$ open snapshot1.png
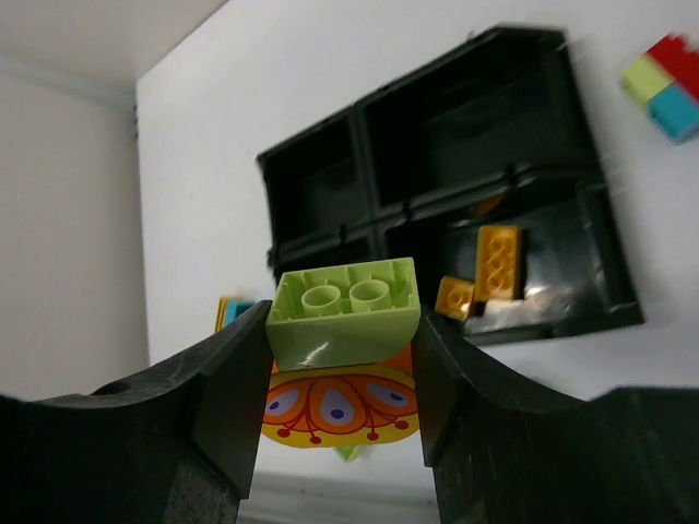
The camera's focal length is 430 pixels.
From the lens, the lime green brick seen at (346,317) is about 13.1 cm away.
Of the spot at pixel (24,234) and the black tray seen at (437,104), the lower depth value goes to the black tray seen at (437,104).
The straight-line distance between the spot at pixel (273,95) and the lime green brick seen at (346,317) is 53.3 cm.
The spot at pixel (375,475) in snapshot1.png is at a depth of 45.6 cm.
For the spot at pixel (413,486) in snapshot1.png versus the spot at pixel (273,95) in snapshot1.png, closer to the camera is the spot at pixel (413,486) in snapshot1.png.
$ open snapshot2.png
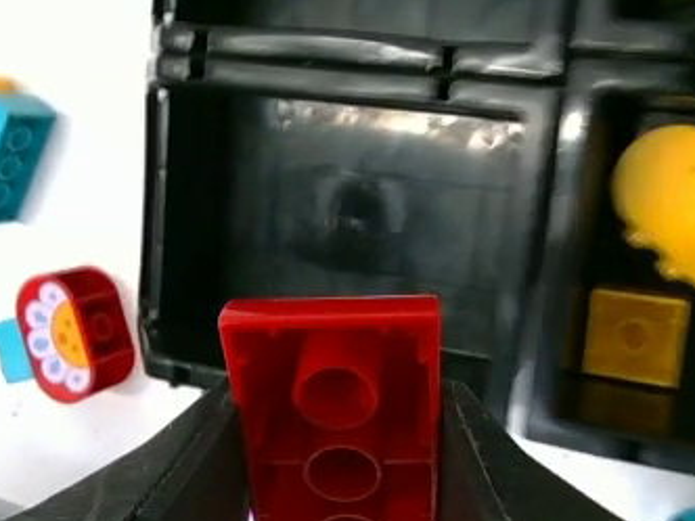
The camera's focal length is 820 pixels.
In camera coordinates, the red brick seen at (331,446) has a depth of 12.9 cm.
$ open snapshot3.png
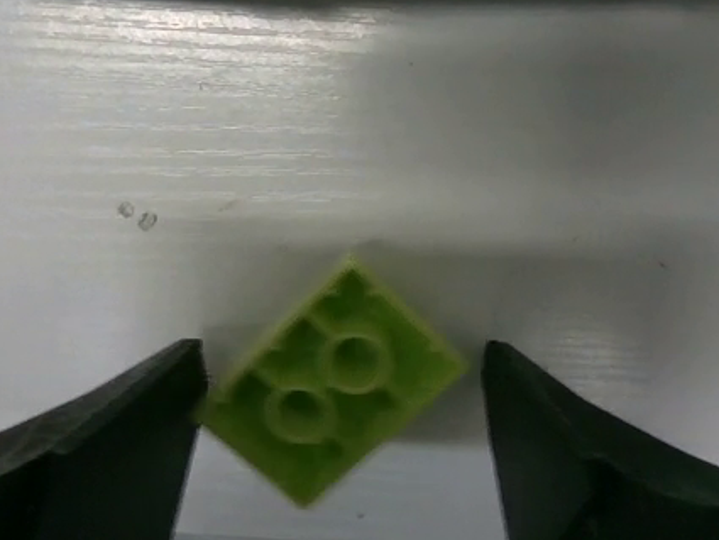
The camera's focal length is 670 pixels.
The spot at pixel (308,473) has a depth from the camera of 14.0 cm.
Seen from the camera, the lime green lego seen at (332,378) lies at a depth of 13.2 cm.
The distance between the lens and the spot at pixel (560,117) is 13.4 cm.
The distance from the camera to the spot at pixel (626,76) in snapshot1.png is 31.6 cm.
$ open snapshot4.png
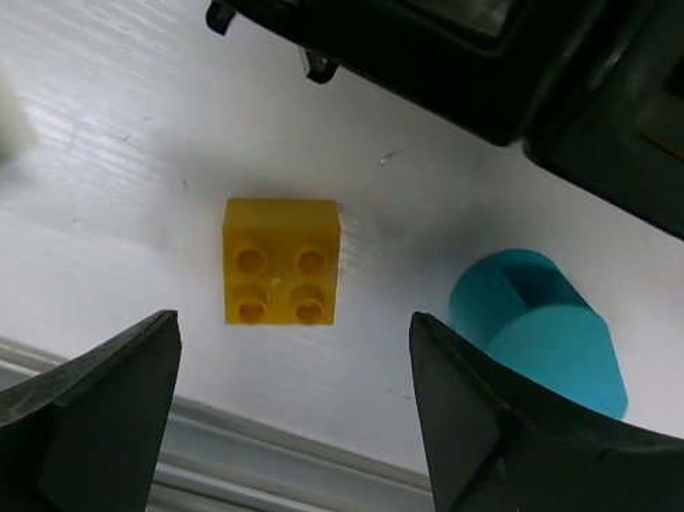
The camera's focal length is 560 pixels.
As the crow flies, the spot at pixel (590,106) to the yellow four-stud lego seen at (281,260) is 9.5 cm.
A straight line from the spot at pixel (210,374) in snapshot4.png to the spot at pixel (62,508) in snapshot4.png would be 11.3 cm long.
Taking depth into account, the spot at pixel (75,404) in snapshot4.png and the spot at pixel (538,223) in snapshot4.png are 14.2 cm apart.
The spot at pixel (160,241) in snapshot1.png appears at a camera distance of 73.5 cm.
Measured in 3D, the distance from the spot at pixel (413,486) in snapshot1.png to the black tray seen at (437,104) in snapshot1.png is 38.2 cm.
